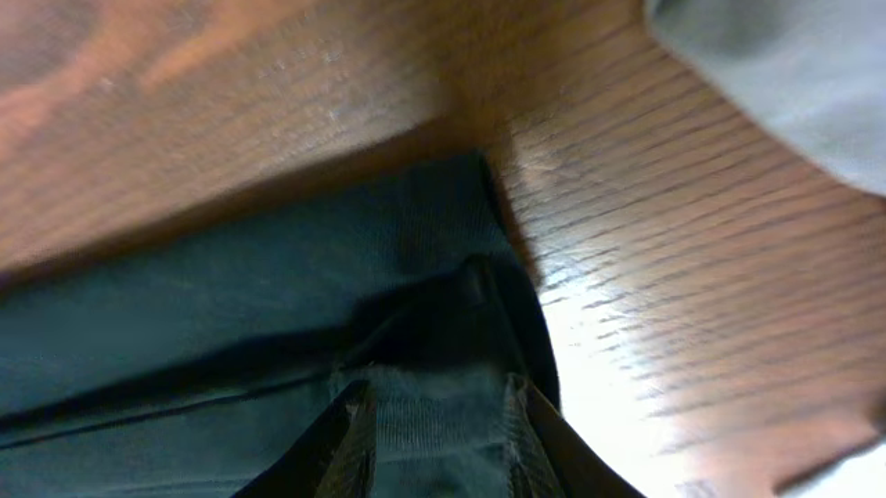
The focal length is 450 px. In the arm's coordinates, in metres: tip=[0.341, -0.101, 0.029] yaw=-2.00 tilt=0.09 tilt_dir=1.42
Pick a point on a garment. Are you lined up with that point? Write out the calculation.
Garment: pixel (789, 54)
Spot straight below the gripper: (449, 324)
Offset right in the picture ≈ 0.056 m
Offset up in the picture ≈ 0.070 m
Picture right, in the arm's axes = (cos(yaw), sin(yaw)) = (cos(-2.00), sin(-2.00)) = (-0.416, -0.909)
Picture up, in the arm's axes = (-sin(yaw), cos(yaw)) = (0.909, -0.416)
Move = offset right × picture right + offset up × picture up = 0.056 × (-0.416, -0.909) + 0.070 × (0.909, -0.416) = (0.040, -0.080) m
New position = tip + move = (0.341, -0.101) + (0.040, -0.080) = (0.381, -0.181) m
Distance to move = √(0.040² + (-0.080)²) = 0.089 m
Lined up (within 0.02 m)? 0.089 ≥ 0.02, so no
